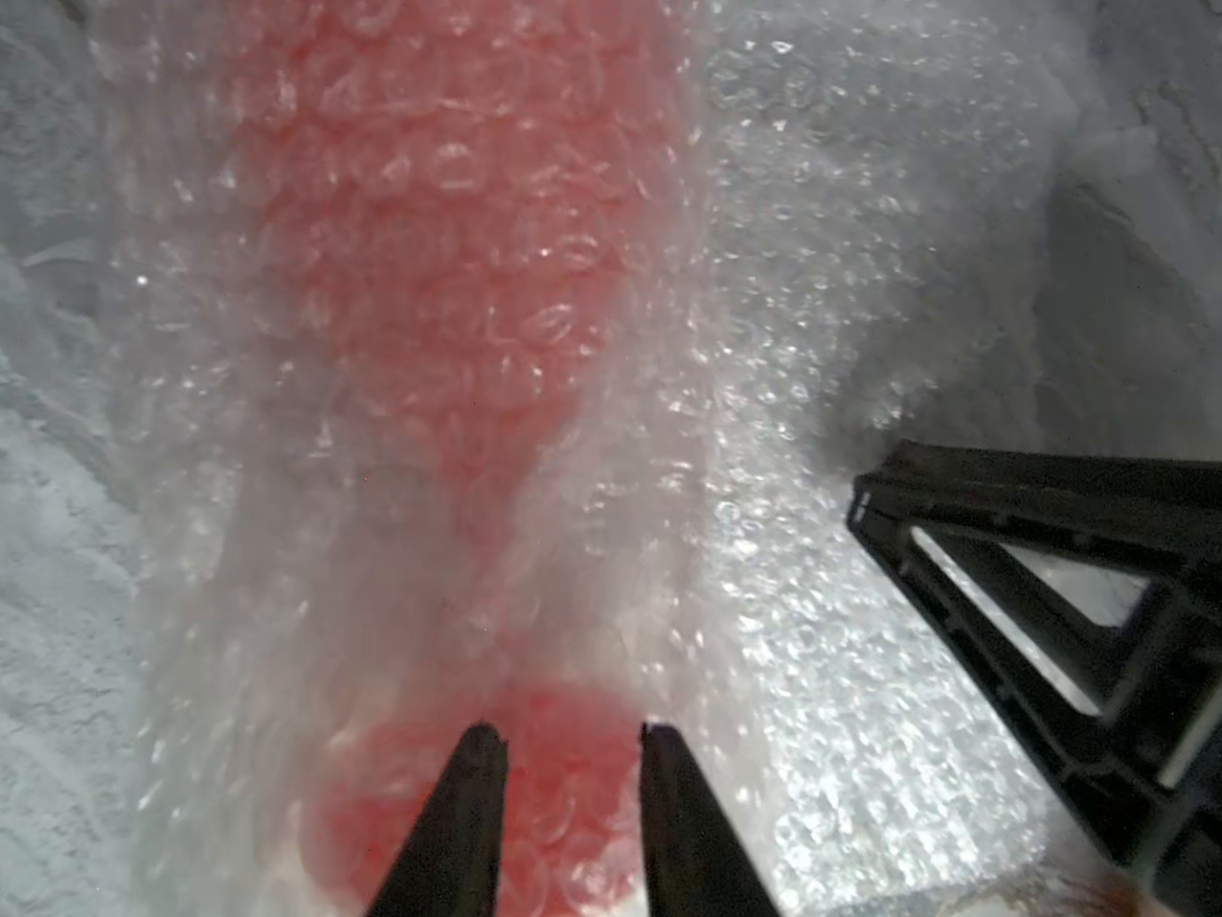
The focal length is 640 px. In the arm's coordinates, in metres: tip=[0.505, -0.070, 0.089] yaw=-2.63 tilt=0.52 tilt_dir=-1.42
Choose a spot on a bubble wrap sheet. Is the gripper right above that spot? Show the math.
Bubble wrap sheet: at (881, 718)
Spot straight below the gripper: (524, 623)
Offset right in the image ≈ 0.103 m
Offset up in the image ≈ -0.033 m
Image right, in the arm's axes = (cos(yaw), sin(yaw)) = (cos(-2.63), sin(-2.63)) = (-0.872, -0.490)
Image up, in the arm's axes = (-sin(yaw), cos(yaw)) = (0.490, -0.872)
Move = offset right × image right + offset up × image up = 0.103 × (-0.872, -0.490) + (-0.033) × (0.490, -0.872) = (-0.106, -0.022) m
Goal = tip + move = (0.505, -0.070) + (-0.106, -0.022) = (0.399, -0.092) m
Distance to move = √((-0.106)² + (-0.022)²) = 0.108 m
Lined up (within 0.02 m)? 0.108 ≥ 0.02, so no
